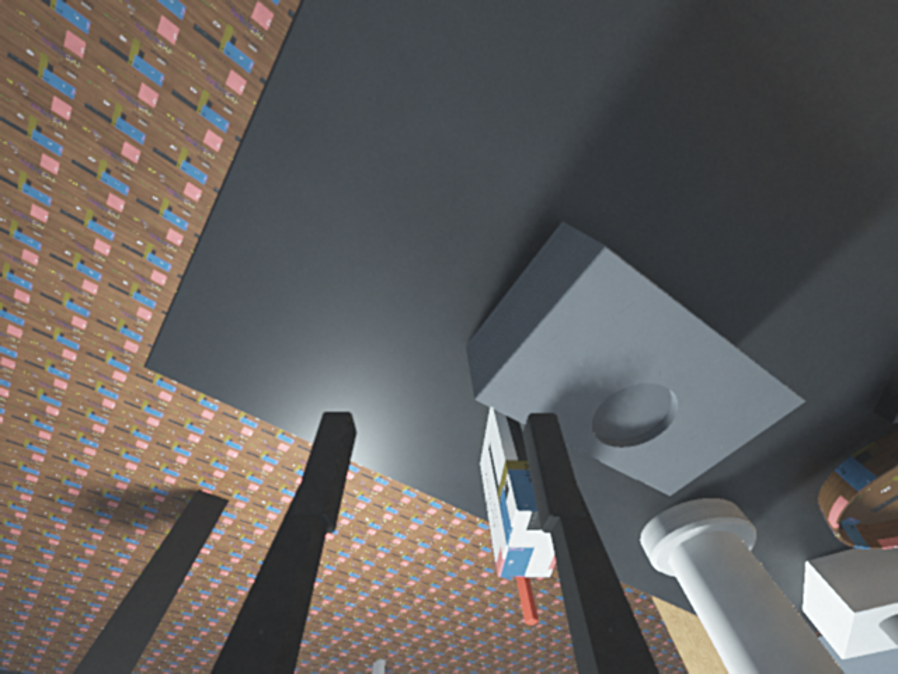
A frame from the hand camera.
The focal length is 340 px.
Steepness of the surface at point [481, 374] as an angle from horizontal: 90 degrees
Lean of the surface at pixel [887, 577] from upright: 0 degrees
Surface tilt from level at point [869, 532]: 70 degrees
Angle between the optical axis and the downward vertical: 30 degrees
